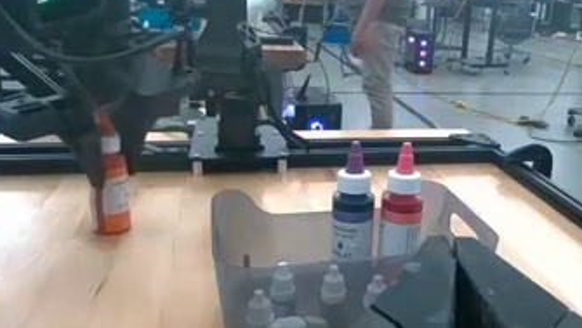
I'm trying to figure out if pixel x=306, y=294 or the red-capped bottle at x=402, y=205 is closer to the camera. Which? Pixel x=306, y=294
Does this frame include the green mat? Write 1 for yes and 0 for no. 0
